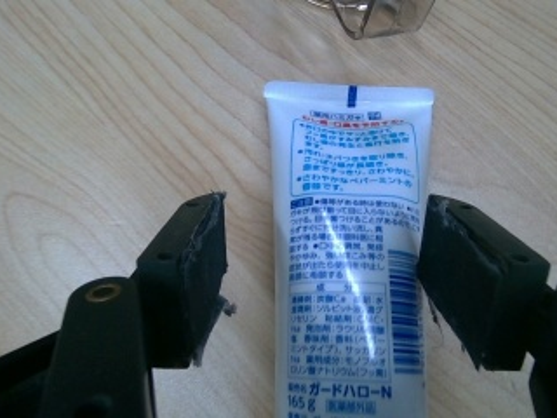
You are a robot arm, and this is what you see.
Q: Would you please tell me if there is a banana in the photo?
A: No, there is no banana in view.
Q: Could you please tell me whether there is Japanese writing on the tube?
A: Yes, there is.
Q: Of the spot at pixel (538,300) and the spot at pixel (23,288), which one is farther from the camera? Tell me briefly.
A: The spot at pixel (23,288).
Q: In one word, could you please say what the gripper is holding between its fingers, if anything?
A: Nothing
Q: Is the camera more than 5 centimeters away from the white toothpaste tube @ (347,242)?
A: Yes.
